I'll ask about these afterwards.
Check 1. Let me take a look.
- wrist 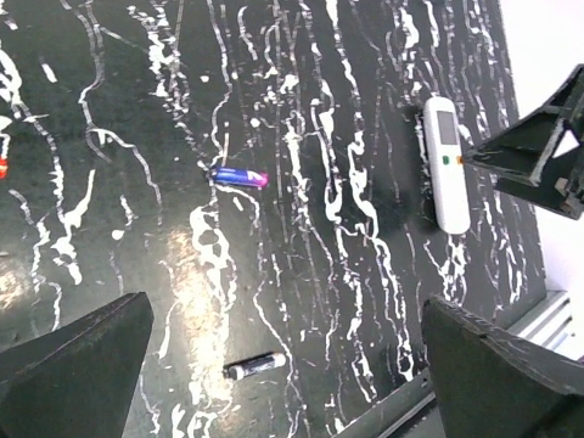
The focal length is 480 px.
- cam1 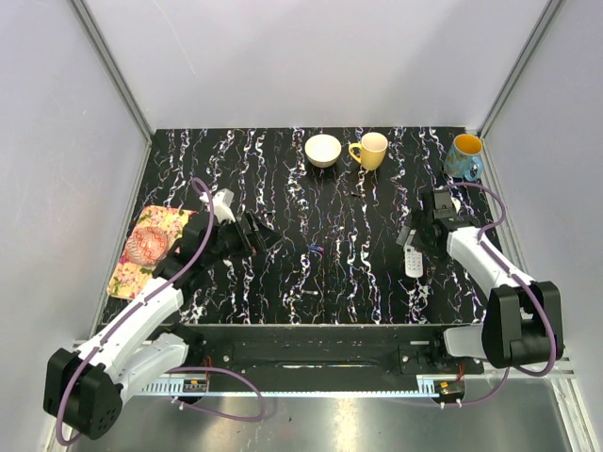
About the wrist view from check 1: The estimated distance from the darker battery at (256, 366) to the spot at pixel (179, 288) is 7.7 cm.
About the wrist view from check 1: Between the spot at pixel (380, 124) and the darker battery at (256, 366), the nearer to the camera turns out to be the darker battery at (256, 366).
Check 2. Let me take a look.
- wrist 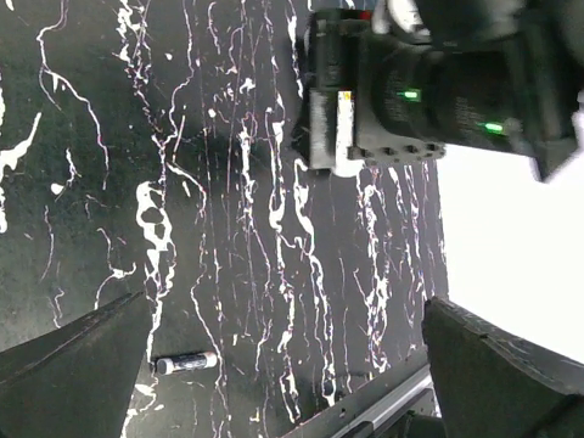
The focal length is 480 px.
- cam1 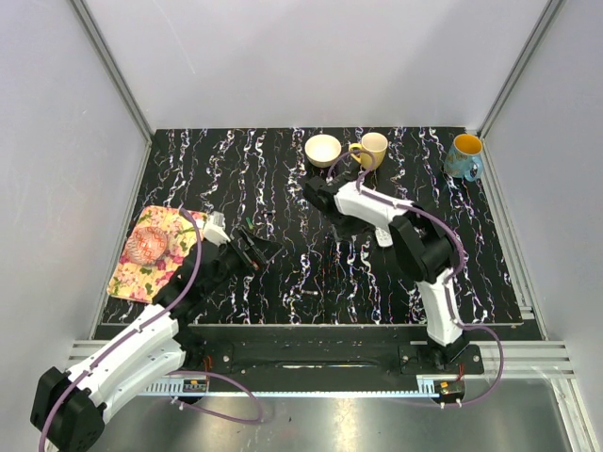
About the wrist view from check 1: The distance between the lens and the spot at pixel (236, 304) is 32.8 cm.
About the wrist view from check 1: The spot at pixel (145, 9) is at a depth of 30.6 cm.
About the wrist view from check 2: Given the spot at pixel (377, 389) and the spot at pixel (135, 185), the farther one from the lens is the spot at pixel (377, 389).
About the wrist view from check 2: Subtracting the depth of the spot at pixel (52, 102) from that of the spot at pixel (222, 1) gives 12.3 cm.
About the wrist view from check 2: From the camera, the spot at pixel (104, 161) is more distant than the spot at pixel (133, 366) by 13.7 cm.
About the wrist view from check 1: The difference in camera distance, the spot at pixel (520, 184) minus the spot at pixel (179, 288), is 20.5 cm.
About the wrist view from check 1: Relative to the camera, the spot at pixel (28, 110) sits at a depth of 25.2 cm.
